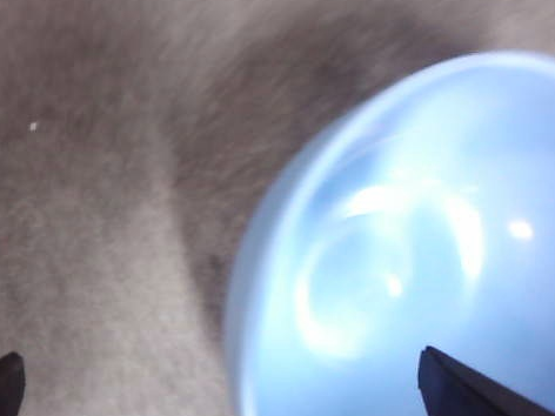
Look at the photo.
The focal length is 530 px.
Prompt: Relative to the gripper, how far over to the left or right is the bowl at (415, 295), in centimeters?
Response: 6.1 centimeters right

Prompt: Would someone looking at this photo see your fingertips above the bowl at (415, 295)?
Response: no

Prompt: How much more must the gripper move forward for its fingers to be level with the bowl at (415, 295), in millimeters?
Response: 49 millimeters

